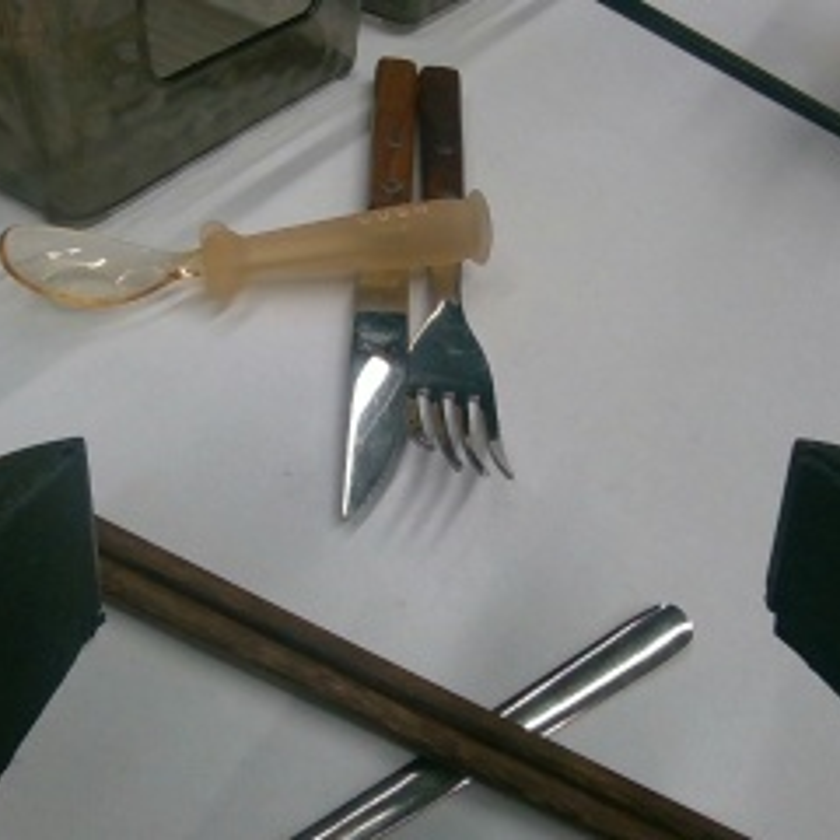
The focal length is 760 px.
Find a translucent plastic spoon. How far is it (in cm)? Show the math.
Location: (92, 271)
Edges: (10, 271), (492, 235)
Size in the image = sqrt((492 - 10)^2 + (271 - 235)^2) = 483 px
True size: about 12.8 cm
Distance = focal length * true size / size in the image = 760 * 12.8 / 483 = 20.1 cm
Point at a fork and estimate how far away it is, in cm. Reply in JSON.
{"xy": [449, 376], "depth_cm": 19.5}
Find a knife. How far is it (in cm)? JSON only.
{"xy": [383, 288], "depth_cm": 21.0}
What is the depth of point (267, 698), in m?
0.14
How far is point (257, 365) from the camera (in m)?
0.19
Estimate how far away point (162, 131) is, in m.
0.23
